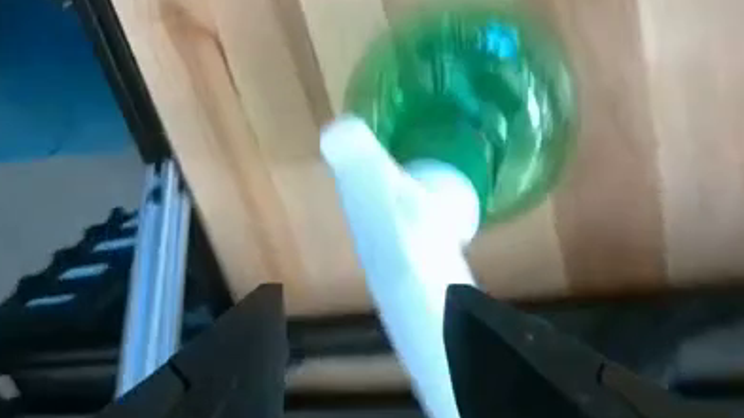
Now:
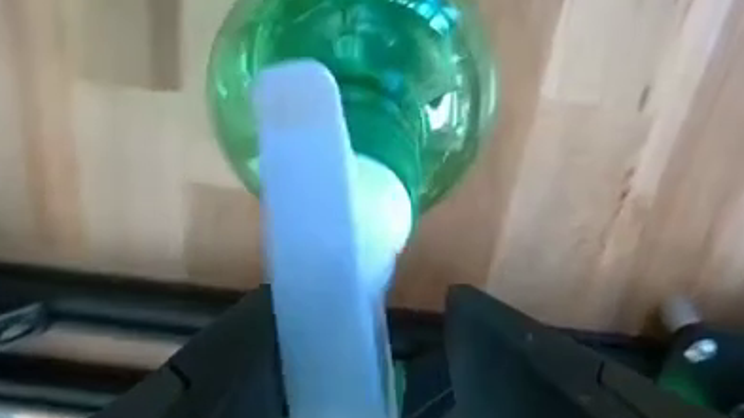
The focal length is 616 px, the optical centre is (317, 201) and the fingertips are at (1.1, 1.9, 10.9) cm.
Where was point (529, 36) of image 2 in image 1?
[613, 13]
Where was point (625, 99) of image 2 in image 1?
[736, 36]
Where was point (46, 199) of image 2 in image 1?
[276, 262]
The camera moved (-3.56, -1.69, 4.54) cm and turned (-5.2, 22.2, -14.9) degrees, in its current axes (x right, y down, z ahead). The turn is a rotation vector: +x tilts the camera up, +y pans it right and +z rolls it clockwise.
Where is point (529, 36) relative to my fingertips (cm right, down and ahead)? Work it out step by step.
Match in image 1: (613, 13)
Lens distortion: small
Without the rotation = (613, 13) rotated by (5.2, -22.2, 14.9) degrees = (401, 22)
Disparity in x = 401 - 529 = -128 px
Pixels from centre = 401 - 317 = 84 px
Depth = (focal length · move right - pixels from centre · move ahead) / disparity = (616 · (-3.56) - 84 · 4.54) / (-128) = (-2192.96 - 381.36) / (-128) = -2574.32 / (-128) = 20.1 cm
Right of the camera = (x - centre x) · depth / focal length = (529 - 317) · 20.1 / 616 = 6.9 cm
Down from the camera = (y - centre y) · depth / focal length = (36 - 201) · 20.1 / 616 = -5.4 cm
Offset = (right, down, depth) - fingertips = (6.9, -5.4, 20.1) - (1.1, 1.9, 10.9) = (5.8, -7.3, 9.2) cm
Is that point where the fingertips would close? no
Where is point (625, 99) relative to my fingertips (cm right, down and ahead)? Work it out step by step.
Match in image 1: (736, 36)
Lens distortion: small
Without the rotation = (736, 36) rotated by (5.2, -22.2, 14.9) degrees = (484, 77)
Disparity in x = 484 - 625 = -141 px
Pixels from centre = 484 - 317 = 167 px
Depth = (focal length · move right - pixels from centre · move ahead) / disparity = (616 · (-3.56) - 167 · 4.54) / (-141) = (-2192.96 - 758.18) / (-141) = -2951.14 / (-141) = 20.9 cm
Right of the camera = (x - centre x) · depth / focal length = (625 - 317) · 20.9 / 616 = 10.4 cm
Down from the camera = (y - centre y) · depth / focal length = (99 - 201) · 20.9 / 616 = -3.5 cm
Offset = (right, down, depth) - fingertips = (10.4, -3.5, 20.9) - (1.1, 1.9, 10.9) = (9.3, -5.4, 10.0) cm
Is that point where the fingertips would close? no
